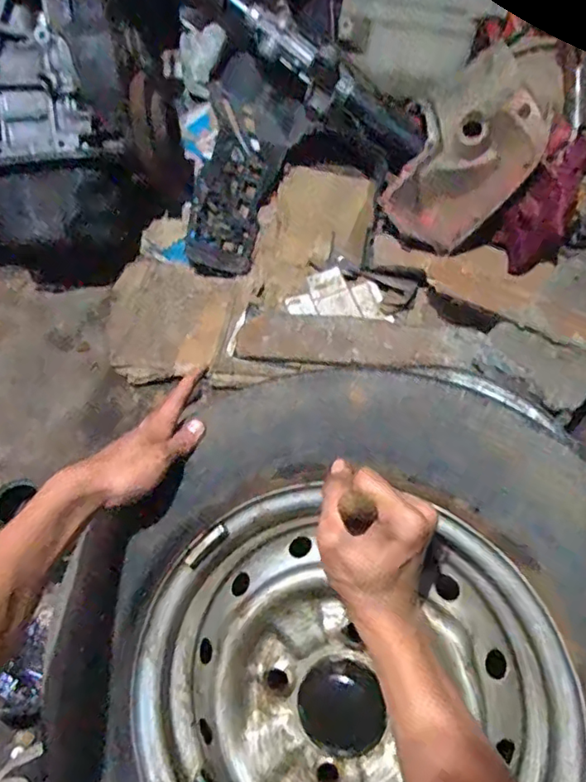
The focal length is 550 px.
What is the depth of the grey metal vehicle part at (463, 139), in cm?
94.5
